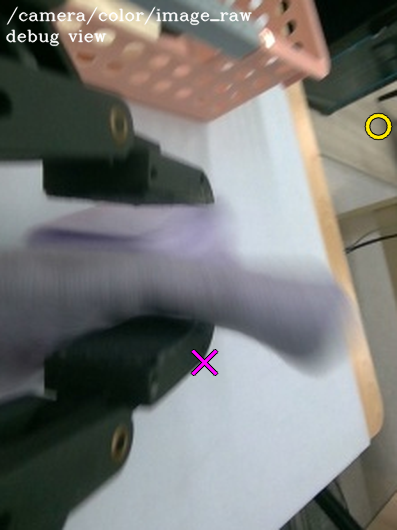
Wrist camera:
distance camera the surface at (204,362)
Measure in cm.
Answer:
It's 20.4 centimetres away.
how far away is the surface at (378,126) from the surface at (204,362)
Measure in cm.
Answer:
Roughly 303.1 centimetres in a straight line.
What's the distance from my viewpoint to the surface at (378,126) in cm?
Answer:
I'd estimate 272.1 centimetres.
